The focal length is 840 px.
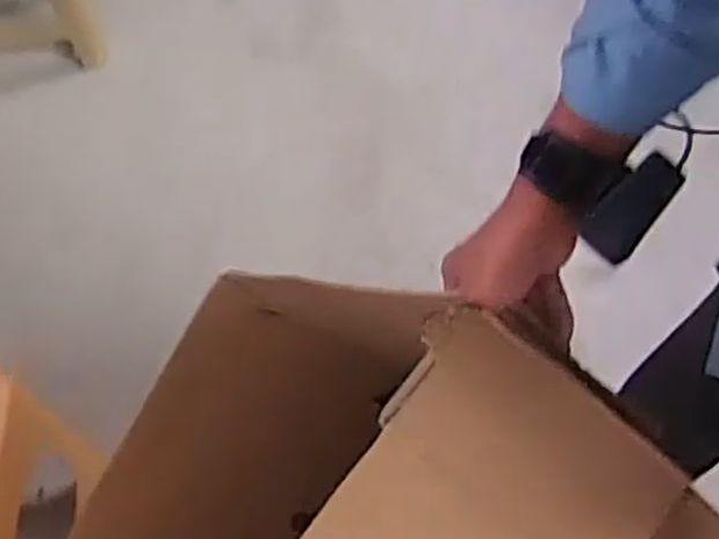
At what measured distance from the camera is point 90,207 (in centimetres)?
180.1

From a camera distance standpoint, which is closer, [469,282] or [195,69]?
[469,282]

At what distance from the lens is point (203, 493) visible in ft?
3.706

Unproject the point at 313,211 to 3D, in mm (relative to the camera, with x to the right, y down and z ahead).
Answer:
(-95, -117, 1704)

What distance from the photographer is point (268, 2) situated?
190.0 centimetres

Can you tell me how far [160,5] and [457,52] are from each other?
67.4 cm

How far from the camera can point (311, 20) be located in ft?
6.202

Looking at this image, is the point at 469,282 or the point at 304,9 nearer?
the point at 469,282

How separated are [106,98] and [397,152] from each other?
0.652 meters

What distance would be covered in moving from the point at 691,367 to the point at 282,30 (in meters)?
1.280

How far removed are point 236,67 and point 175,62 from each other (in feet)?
0.456

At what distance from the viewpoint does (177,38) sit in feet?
6.185

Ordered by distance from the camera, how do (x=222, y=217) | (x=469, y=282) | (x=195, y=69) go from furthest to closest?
(x=195, y=69) > (x=222, y=217) > (x=469, y=282)

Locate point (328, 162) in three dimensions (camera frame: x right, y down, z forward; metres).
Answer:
(-0.067, -0.228, 1.774)

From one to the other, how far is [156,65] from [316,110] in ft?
1.239

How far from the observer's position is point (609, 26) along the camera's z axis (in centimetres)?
48.0

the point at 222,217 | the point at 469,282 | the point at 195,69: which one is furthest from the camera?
the point at 195,69

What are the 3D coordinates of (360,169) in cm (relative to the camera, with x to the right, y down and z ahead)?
(0.2, -21.1, 175.9)

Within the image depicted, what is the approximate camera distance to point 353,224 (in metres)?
1.677

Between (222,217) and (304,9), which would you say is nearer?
(222,217)

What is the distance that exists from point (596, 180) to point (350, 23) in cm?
148.5

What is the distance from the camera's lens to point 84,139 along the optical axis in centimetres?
180.8

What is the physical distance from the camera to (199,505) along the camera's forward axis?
1.129m
